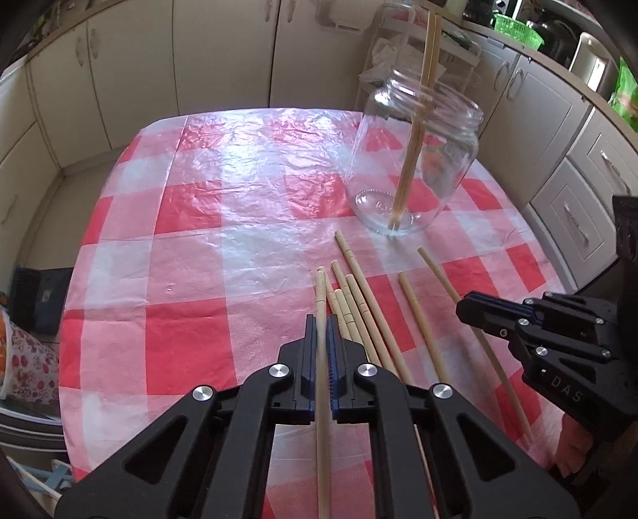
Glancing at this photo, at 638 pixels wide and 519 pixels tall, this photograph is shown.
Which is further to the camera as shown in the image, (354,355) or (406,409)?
(354,355)

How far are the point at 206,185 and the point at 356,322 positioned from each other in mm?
165

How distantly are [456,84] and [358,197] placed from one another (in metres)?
0.90

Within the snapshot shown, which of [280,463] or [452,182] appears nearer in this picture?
[280,463]

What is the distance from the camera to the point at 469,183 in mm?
271

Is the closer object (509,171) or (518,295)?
(518,295)

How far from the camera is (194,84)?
618 millimetres

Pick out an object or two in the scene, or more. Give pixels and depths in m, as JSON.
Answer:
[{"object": "table", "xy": [191, 247], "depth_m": 0.158}]

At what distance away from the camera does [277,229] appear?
7.06 inches

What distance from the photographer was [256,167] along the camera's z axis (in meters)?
0.21

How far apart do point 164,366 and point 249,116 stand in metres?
0.29

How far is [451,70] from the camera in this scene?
595 mm

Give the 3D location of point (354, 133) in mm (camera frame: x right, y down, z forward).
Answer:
(47, -160, 282)

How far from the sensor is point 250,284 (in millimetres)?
152

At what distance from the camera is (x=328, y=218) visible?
19.4cm

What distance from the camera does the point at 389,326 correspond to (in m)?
0.15

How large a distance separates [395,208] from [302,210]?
73 millimetres

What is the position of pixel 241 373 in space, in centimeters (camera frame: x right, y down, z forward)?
(-4.2, 6.3, 12.1)
